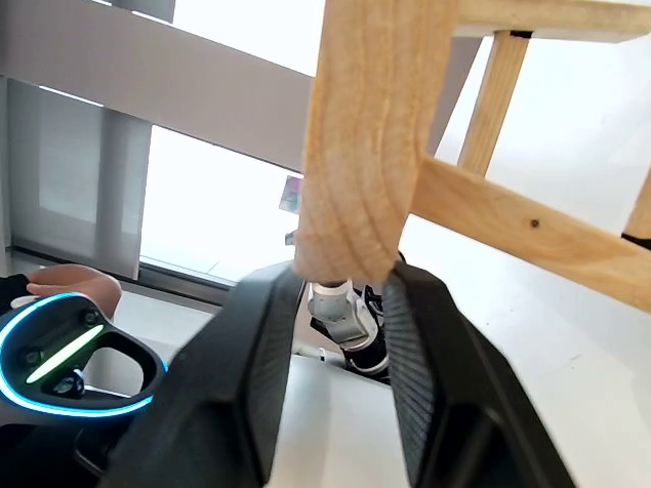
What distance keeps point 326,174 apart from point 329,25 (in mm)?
32

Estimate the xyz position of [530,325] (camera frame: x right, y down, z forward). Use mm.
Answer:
(237, 94, 351)

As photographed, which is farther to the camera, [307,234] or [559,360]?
[559,360]

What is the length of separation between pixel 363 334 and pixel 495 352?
0.338m

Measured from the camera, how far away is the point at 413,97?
0.069m

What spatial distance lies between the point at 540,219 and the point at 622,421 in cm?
23.9

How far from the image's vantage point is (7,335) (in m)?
0.213

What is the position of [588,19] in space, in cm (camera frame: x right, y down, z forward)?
(11.0, -9.4, 12.9)

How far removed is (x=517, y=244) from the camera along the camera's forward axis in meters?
0.115

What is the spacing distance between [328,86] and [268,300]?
49 millimetres

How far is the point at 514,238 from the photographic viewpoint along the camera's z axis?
0.115 meters

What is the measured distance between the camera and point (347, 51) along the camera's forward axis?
70 mm

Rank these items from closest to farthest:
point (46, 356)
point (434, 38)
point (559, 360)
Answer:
1. point (434, 38)
2. point (46, 356)
3. point (559, 360)

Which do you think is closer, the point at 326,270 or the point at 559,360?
the point at 326,270

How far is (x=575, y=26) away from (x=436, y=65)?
117mm

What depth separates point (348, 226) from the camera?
0.075 metres

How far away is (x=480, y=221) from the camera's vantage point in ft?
0.376

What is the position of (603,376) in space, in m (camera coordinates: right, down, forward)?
(0.237, 0.113, 0.253)

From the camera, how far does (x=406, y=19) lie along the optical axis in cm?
6.8

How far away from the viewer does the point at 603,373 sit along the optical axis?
0.833 ft

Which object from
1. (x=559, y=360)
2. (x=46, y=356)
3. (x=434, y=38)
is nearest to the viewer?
(x=434, y=38)

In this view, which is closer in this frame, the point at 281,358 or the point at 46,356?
the point at 281,358

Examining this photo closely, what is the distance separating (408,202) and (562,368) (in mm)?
333
